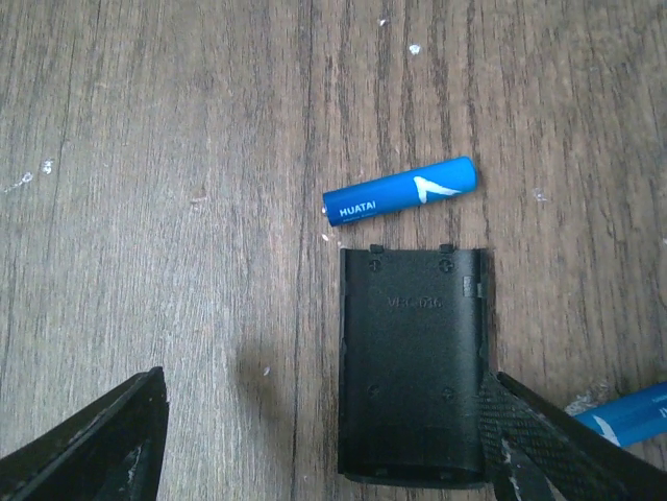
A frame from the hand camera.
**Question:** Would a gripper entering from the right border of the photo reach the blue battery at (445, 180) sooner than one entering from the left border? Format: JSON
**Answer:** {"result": "yes"}

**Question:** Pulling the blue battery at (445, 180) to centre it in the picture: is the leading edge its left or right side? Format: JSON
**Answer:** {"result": "left"}

